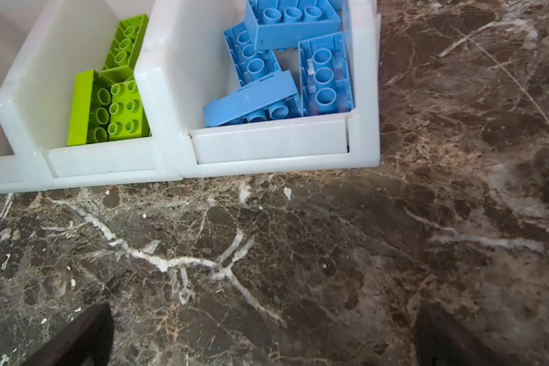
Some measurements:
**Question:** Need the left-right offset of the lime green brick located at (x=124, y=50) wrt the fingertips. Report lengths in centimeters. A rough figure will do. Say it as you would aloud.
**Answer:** left: twelve centimetres

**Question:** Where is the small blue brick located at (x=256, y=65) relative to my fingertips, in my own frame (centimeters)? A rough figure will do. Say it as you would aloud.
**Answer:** left: zero centimetres, then up: four centimetres, then forward: sixteen centimetres

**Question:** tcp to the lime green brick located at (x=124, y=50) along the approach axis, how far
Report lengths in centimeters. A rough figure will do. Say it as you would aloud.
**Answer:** twenty-three centimetres

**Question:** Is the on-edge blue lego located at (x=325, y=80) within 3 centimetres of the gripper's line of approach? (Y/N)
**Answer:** N

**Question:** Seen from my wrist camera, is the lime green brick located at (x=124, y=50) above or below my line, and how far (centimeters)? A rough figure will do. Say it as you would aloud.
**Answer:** up: four centimetres

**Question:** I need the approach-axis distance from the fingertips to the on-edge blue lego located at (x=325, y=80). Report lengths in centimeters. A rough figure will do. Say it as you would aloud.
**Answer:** fourteen centimetres

